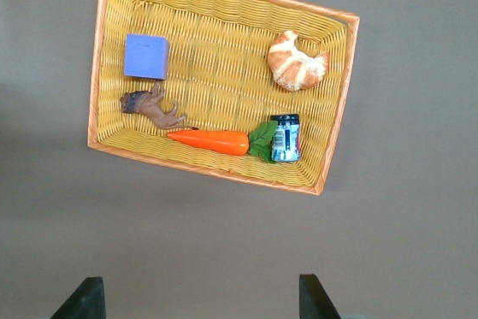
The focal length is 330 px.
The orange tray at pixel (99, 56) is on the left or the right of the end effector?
left
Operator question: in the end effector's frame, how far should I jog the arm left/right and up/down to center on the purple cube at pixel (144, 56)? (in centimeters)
left by 10.9 cm, then up by 17.8 cm
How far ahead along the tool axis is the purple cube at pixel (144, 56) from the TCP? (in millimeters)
approximately 367 mm
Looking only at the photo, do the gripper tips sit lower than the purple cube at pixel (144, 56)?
yes
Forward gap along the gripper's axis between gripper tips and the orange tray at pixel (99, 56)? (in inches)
approximately 14.3 in
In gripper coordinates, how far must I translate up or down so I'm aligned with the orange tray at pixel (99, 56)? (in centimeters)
up by 17.7 cm
